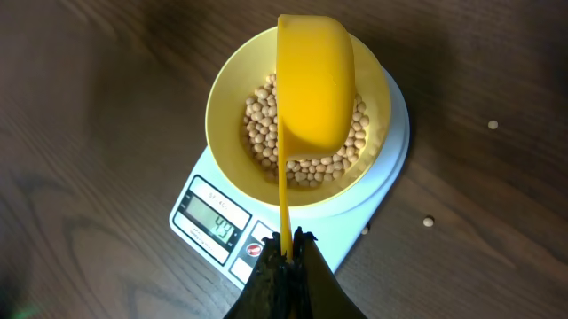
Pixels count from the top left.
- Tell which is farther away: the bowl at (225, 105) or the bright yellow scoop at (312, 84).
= bowl
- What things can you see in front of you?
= I can see a yellow scoop, a pale yellow bowl, round beige beans, a light blue digital scale and a dark wooden table.
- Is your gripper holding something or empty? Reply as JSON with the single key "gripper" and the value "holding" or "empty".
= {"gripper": "holding"}
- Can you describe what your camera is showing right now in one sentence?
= My black gripper is holding a yellow scoop over a pale yellow bowl of beige beans, which sits on a light blue digital scale on a dark wooden table.
